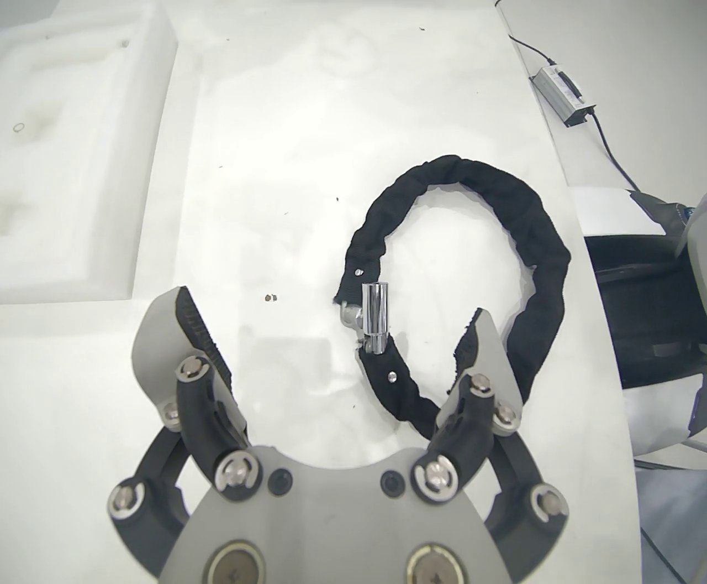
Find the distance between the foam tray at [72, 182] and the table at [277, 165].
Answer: about 161mm
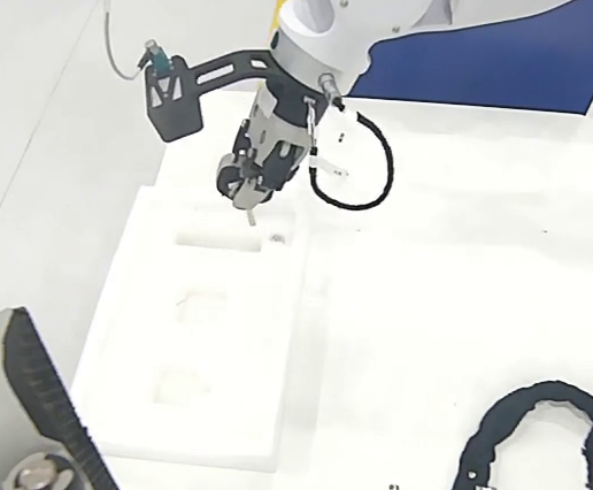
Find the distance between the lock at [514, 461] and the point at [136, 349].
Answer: about 383mm
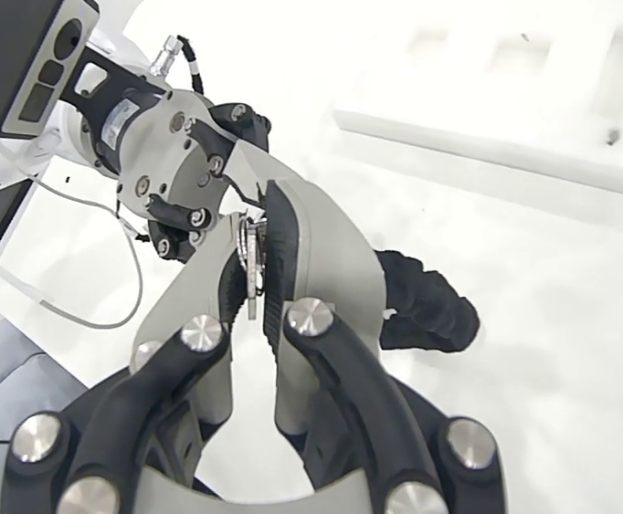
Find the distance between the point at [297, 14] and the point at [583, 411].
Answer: about 546mm
